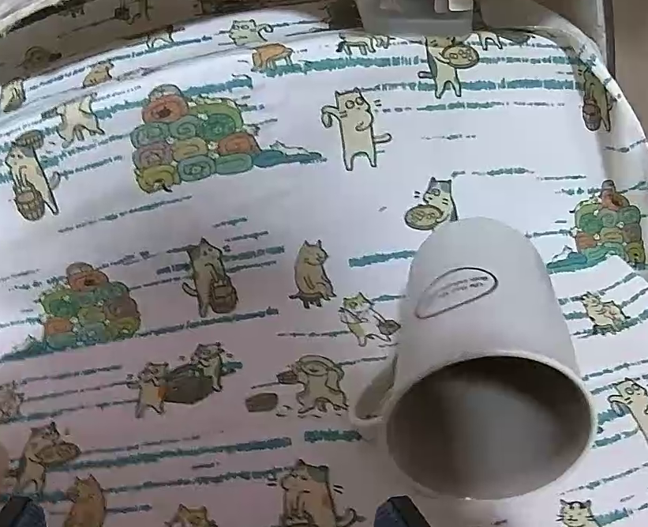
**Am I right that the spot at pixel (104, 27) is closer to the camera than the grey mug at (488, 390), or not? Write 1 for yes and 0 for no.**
0

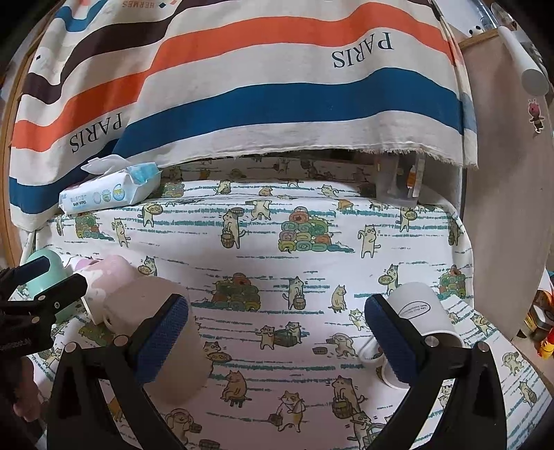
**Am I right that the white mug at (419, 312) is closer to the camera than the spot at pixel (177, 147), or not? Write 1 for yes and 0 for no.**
1

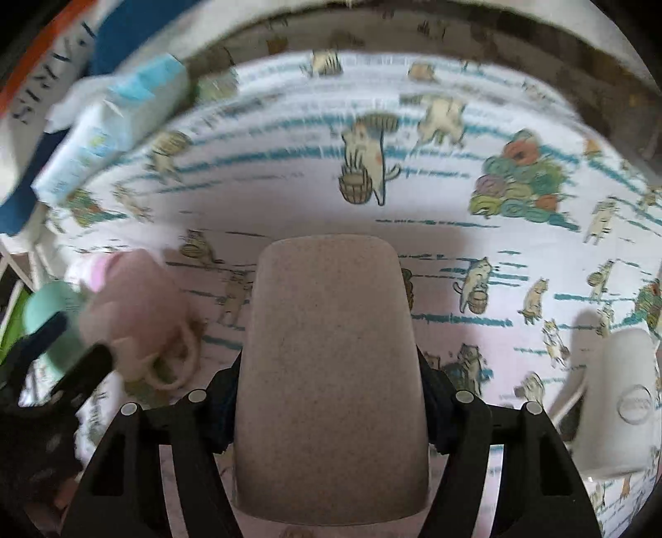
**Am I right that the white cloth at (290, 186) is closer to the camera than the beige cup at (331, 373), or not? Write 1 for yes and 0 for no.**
0

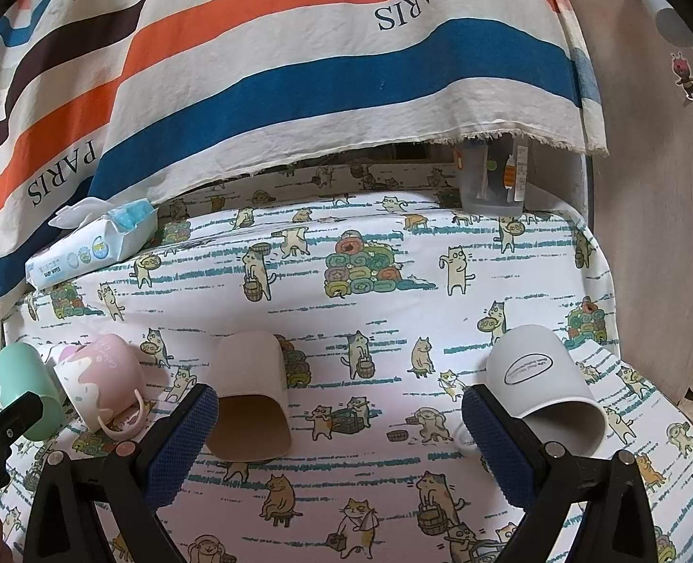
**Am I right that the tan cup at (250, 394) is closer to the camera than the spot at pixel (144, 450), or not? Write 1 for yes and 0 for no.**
0

